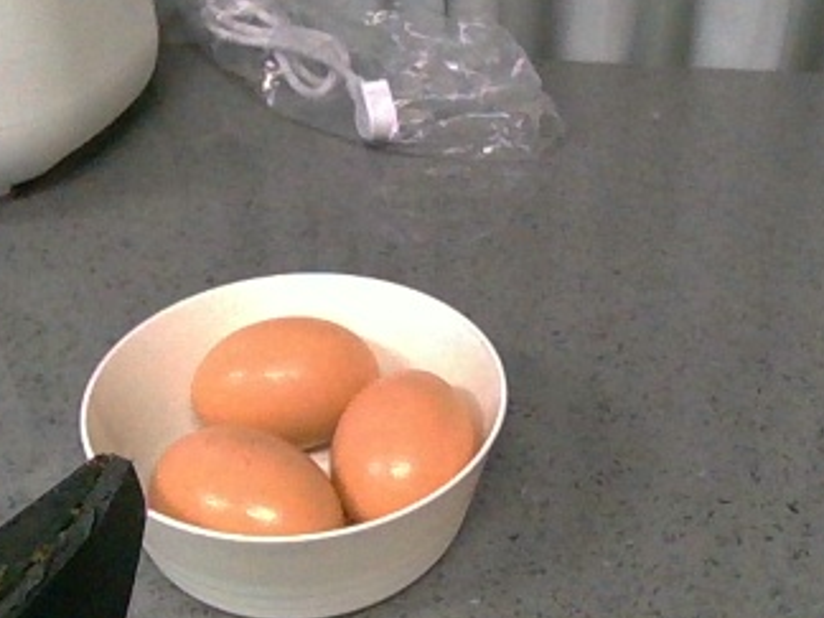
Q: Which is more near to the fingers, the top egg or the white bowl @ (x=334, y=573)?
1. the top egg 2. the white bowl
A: 2. the white bowl
